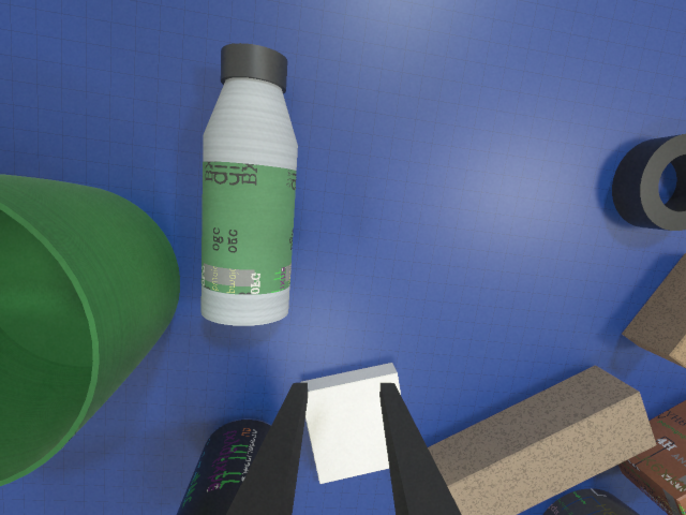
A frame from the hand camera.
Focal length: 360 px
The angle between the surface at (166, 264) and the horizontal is 86°.
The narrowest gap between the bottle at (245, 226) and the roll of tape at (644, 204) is 190 millimetres.
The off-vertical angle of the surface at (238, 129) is 71°.
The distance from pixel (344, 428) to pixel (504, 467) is 94 millimetres.
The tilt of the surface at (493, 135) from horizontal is 0°.
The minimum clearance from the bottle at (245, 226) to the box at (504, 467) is 134 millimetres.
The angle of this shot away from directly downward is 12°.
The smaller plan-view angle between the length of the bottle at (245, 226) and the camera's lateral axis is 85°.
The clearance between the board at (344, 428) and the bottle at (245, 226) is 53 millimetres.
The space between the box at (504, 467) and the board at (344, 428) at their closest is 6 millimetres.
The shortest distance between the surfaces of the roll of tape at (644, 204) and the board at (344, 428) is 168 millimetres.
